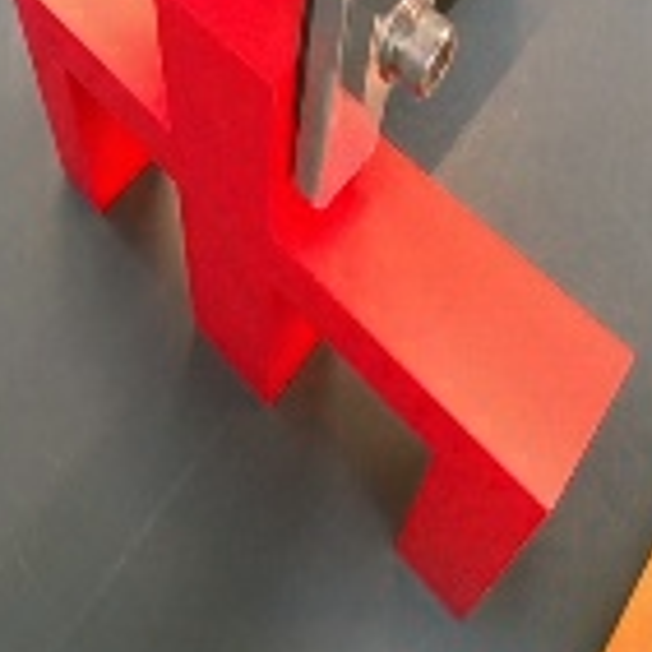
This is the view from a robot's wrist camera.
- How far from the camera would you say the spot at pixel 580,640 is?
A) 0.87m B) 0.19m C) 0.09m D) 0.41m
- B)
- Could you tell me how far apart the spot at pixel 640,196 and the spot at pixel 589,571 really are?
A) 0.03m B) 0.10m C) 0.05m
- B)
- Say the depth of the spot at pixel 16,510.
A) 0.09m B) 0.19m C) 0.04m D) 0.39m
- B)
